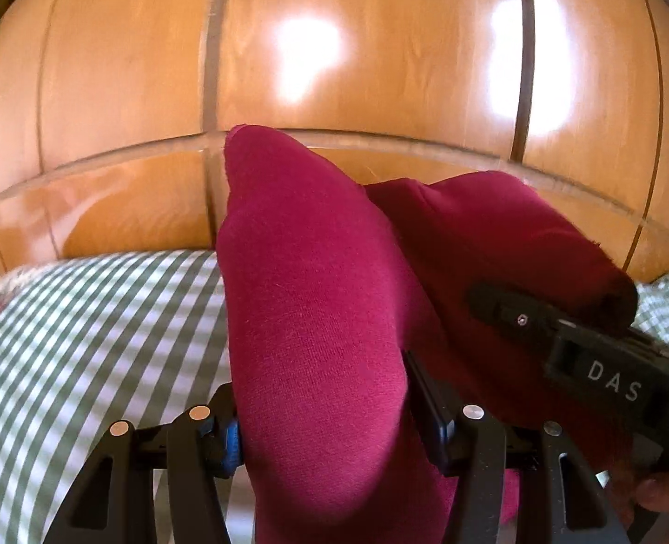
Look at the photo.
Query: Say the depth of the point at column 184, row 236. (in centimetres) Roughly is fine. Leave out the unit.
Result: 36
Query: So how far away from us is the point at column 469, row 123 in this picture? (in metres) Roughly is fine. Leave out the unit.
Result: 0.30
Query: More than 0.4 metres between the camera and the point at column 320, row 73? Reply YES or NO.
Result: NO.
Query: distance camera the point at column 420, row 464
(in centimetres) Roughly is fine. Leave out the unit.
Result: 8
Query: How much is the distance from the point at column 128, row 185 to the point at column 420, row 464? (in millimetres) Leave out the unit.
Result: 454
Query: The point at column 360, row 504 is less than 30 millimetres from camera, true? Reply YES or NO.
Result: NO.
